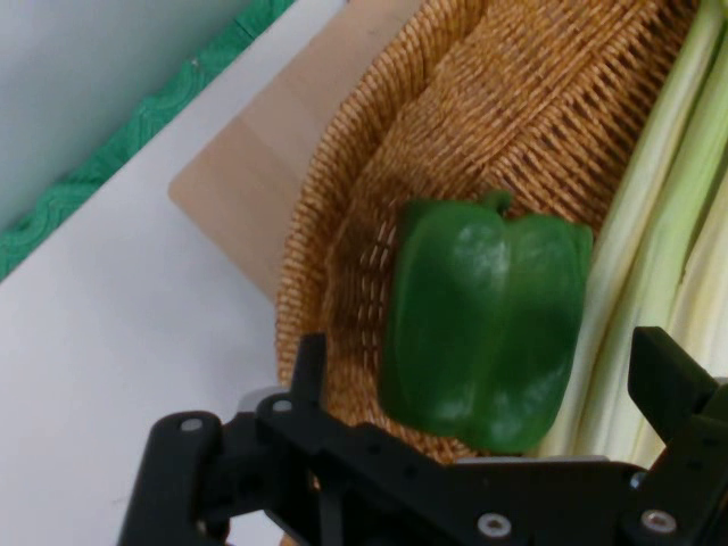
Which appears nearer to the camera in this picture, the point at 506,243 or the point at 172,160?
the point at 506,243

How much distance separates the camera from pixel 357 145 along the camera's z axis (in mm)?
221

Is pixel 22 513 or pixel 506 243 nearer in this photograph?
pixel 506 243

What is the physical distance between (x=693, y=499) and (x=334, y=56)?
0.24 m

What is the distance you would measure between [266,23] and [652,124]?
15.47 inches

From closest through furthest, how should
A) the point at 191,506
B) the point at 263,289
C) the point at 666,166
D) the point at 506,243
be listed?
the point at 191,506 → the point at 506,243 → the point at 666,166 → the point at 263,289

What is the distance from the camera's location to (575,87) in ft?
0.90

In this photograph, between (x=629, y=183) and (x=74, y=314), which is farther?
(x=74, y=314)

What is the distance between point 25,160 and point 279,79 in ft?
1.00

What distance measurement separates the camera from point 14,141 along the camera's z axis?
48.6 cm

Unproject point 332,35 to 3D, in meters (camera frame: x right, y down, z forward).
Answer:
(-0.014, -0.101, 0.294)

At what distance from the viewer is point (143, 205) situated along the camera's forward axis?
1.024ft

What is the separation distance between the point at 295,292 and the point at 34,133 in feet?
1.21

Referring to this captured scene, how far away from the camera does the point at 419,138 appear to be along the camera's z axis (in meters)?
0.26

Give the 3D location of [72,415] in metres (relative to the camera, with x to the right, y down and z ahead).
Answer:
(-0.130, 0.064, 0.309)

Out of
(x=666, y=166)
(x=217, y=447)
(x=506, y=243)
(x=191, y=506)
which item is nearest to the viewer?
(x=191, y=506)

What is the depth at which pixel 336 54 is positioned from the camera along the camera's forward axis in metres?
0.29

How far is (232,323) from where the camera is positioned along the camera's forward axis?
11.99 inches

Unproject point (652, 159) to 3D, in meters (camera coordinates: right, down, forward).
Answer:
(0.102, -0.040, 0.247)

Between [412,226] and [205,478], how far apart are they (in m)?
0.12

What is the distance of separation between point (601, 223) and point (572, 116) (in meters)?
0.04

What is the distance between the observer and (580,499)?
0.352 feet

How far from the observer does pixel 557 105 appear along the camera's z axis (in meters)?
0.27
